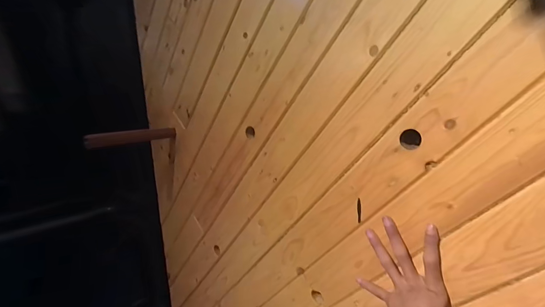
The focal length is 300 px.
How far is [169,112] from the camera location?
820 millimetres

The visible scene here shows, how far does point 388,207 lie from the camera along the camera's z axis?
0.42m

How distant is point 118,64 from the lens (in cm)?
165.5

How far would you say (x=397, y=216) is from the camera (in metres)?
0.42

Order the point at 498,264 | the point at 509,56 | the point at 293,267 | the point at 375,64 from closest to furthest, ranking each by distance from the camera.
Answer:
the point at 509,56, the point at 498,264, the point at 375,64, the point at 293,267

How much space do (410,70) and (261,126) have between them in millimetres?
287

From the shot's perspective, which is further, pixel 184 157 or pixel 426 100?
pixel 184 157

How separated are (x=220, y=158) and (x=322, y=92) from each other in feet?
1.05

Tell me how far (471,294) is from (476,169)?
0.15 meters

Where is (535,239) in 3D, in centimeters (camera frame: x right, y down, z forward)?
(27.7, 9.0, 31.4)

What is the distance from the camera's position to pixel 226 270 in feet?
2.45

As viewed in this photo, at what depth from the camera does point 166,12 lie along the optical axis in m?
0.73

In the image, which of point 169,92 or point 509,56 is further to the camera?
point 169,92

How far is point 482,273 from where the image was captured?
0.35 m

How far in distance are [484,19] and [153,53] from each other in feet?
2.43

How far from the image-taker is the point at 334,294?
0.52 metres

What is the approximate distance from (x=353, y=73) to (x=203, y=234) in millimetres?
607

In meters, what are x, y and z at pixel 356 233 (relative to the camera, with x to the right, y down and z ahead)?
(0.131, 0.126, 0.469)

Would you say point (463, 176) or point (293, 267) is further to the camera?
point (293, 267)

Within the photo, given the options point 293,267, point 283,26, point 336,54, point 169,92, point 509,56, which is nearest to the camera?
point 509,56

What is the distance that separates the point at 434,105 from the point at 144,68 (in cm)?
76.5

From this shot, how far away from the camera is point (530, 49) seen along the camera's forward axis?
292mm

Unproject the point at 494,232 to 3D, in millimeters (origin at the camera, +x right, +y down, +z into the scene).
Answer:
(252, 89, 339)
